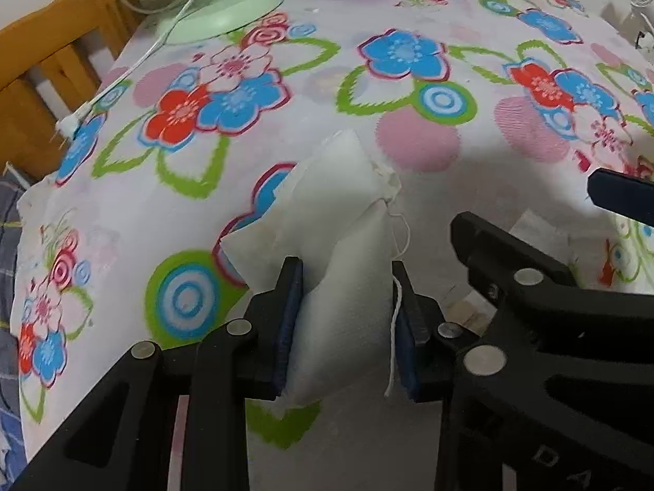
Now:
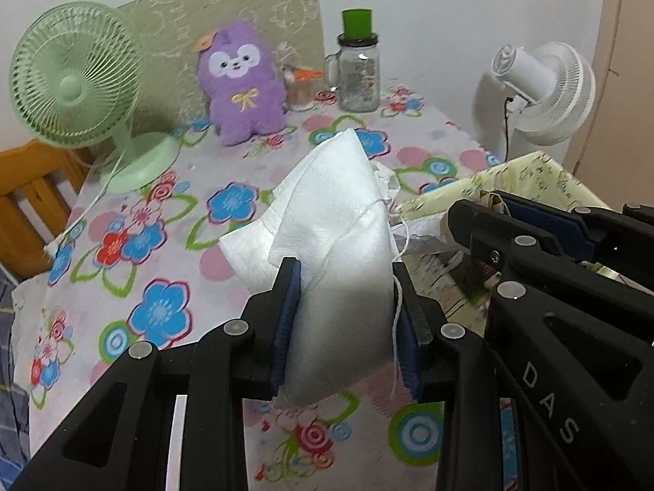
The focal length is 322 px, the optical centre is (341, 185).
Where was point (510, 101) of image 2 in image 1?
[642, 36]
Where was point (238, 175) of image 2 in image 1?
[399, 23]
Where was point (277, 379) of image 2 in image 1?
on the gripper
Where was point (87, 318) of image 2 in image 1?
[122, 245]
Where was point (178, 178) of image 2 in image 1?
[292, 21]
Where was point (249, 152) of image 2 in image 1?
[403, 1]
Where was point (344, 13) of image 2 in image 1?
out of view
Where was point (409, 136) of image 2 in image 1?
[591, 34]
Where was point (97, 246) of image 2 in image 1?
[149, 112]
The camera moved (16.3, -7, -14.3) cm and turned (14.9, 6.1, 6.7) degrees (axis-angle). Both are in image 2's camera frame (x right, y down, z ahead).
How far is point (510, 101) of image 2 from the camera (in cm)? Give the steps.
Match in image 1: (642, 36)
Lens distortion: too large to triangulate
Depth ~ 71.0 cm
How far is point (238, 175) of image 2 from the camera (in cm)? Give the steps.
Match in image 1: (399, 23)
Lens distortion: too large to triangulate
Depth ~ 46.5 cm
